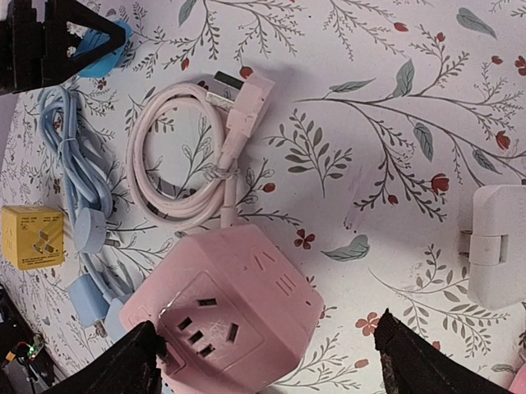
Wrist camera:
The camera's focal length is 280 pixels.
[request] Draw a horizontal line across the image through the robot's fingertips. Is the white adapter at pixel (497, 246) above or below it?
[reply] above
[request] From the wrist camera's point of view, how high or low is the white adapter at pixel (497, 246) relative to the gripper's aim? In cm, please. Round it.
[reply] 2 up
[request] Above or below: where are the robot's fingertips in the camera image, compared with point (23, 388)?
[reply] above
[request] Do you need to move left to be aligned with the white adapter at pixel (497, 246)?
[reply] nope
